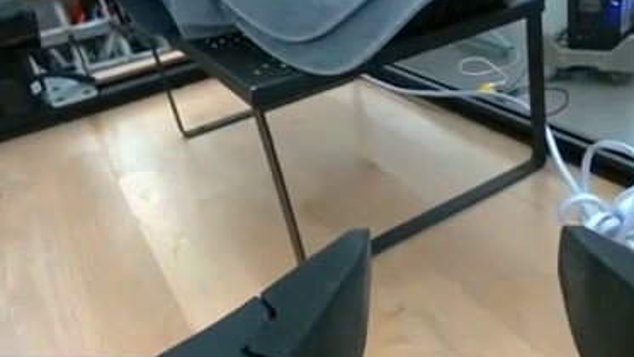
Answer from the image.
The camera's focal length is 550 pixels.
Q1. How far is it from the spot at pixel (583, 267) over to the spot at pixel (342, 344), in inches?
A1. 1.7 in

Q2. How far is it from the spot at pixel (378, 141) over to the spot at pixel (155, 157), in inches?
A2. 8.8 in

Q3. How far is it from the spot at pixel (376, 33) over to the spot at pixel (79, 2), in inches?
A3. 86.6 in

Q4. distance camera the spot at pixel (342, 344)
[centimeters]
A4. 8.1 cm

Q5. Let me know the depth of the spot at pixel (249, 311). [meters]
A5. 0.072 m

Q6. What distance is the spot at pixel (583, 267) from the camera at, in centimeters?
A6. 8.8 cm

